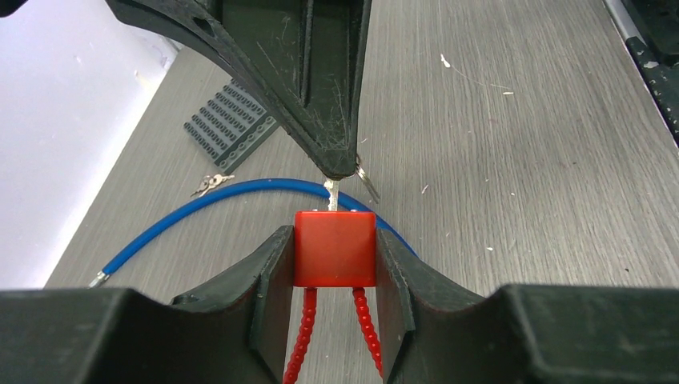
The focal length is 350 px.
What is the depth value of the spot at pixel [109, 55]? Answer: The depth is 637 millimeters.
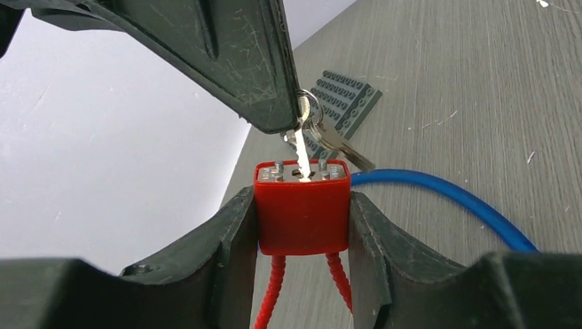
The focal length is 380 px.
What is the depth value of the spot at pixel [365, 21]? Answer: The depth is 615 millimeters.
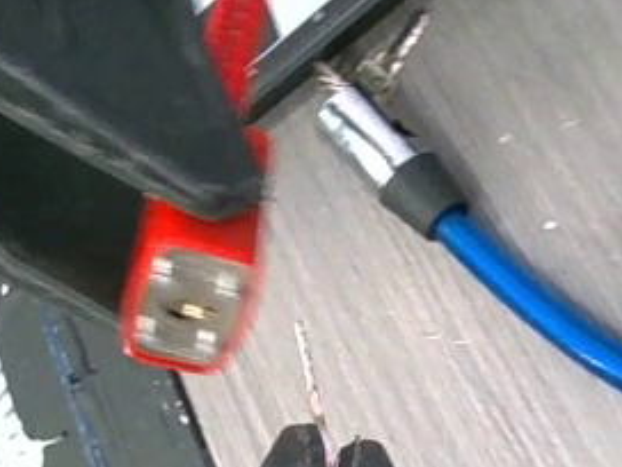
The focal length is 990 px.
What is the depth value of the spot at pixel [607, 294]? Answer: The depth is 302 millimeters.
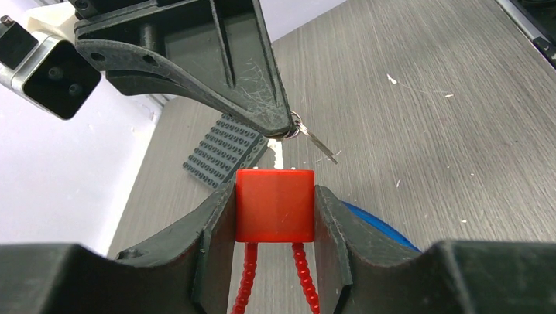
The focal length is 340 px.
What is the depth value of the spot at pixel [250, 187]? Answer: The depth is 137 millimeters.
